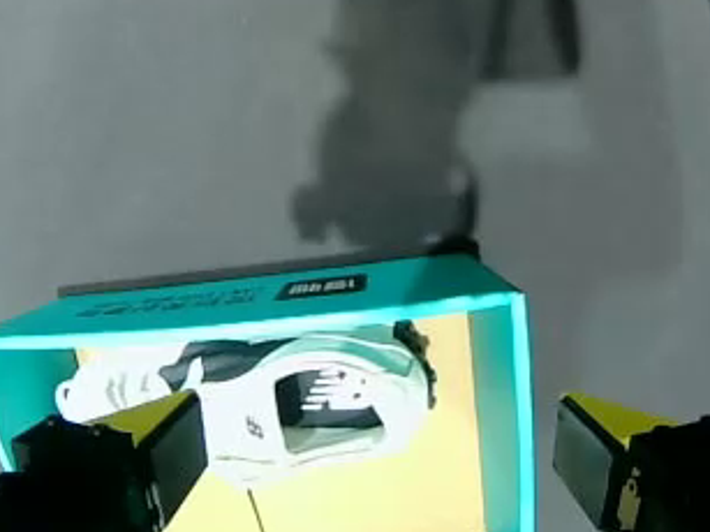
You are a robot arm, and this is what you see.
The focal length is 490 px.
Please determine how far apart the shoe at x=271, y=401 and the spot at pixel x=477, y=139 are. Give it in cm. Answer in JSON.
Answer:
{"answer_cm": 24.3}
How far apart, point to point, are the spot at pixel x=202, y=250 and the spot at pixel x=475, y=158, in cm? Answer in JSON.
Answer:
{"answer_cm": 23.0}
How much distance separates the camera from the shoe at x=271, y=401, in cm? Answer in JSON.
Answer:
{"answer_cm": 28.9}
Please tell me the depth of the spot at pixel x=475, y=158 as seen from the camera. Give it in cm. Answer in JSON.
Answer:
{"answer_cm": 36.5}
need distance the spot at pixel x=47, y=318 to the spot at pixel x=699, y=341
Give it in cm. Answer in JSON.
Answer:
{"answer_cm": 56.6}
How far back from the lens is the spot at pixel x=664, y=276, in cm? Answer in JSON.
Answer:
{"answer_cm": 37.5}
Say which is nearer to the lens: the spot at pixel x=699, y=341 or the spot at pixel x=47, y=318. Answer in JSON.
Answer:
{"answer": "spot at pixel x=47, y=318"}
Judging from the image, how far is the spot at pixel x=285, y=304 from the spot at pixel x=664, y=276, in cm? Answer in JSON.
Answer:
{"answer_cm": 32.8}
